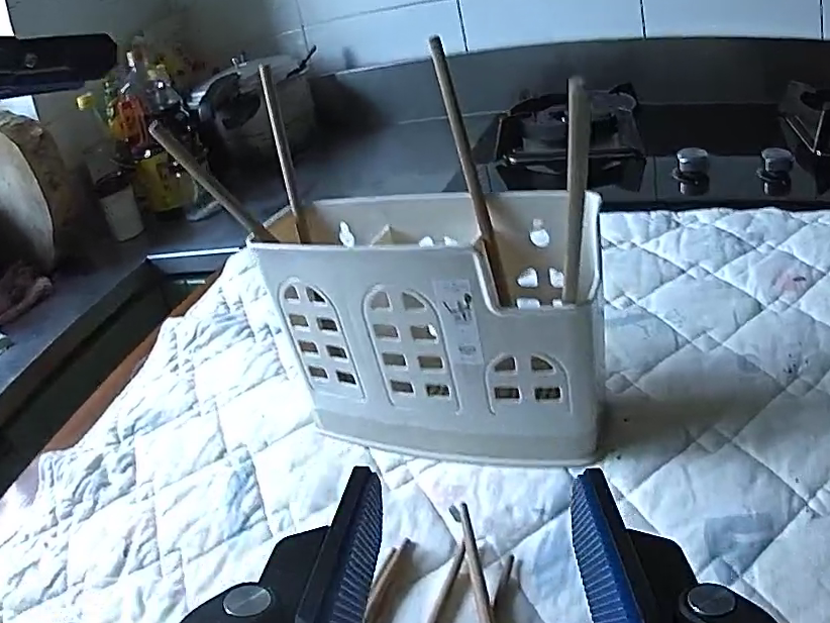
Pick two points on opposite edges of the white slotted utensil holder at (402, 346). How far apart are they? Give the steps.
Actual span ≈ 15.7 cm
Edge pixels: (424, 195), (429, 455)
Span in pixels = √((429 − 424)² + (455 − 195)²) = 260 px
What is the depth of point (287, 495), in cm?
37.1
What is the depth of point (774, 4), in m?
0.883
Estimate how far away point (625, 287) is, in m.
0.502
